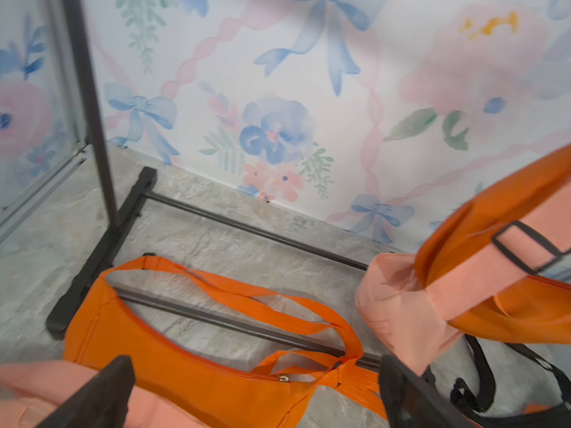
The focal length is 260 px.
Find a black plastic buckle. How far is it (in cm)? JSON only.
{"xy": [534, 235], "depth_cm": 24.0}
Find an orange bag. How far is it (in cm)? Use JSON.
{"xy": [470, 285], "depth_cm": 27.0}
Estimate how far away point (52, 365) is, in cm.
27.9
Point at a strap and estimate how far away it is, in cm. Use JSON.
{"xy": [228, 292], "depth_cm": 42.4}
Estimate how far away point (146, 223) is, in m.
0.463
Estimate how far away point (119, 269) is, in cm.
37.3
